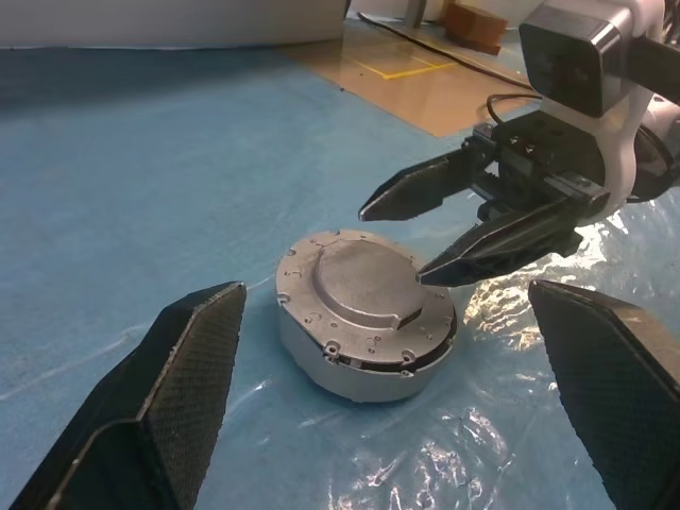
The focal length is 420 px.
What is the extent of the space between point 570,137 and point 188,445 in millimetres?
195

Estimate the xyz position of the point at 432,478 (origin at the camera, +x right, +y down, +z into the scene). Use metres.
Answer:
(0.040, 0.098, 0.187)

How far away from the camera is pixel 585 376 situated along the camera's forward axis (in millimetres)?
80

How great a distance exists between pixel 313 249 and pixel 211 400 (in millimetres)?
150

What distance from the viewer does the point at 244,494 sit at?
0.17 m

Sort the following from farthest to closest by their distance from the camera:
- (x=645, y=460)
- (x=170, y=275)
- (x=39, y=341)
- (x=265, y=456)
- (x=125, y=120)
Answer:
(x=125, y=120)
(x=170, y=275)
(x=39, y=341)
(x=265, y=456)
(x=645, y=460)

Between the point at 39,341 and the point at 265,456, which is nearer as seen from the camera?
the point at 265,456

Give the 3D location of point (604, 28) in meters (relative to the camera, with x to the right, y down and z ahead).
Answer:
(0.092, -0.082, 0.146)

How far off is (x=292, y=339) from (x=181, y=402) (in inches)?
5.24

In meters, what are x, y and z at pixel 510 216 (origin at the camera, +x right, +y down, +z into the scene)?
(0.071, -0.018, 0.178)

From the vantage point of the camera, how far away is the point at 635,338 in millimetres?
69

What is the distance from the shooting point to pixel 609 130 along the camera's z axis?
0.594 ft

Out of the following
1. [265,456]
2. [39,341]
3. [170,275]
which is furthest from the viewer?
[170,275]

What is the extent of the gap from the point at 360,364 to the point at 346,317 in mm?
23

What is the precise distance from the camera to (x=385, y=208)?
21.6 centimetres

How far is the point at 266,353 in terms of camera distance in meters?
0.22

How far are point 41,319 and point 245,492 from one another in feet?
0.45

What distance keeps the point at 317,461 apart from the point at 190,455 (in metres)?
0.13

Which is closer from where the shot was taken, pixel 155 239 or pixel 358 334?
pixel 358 334

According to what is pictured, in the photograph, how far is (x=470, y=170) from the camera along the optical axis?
0.765 feet

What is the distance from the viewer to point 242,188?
1.076 ft

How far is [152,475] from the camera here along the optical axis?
0.06 meters

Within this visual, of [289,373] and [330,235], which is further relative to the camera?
[330,235]
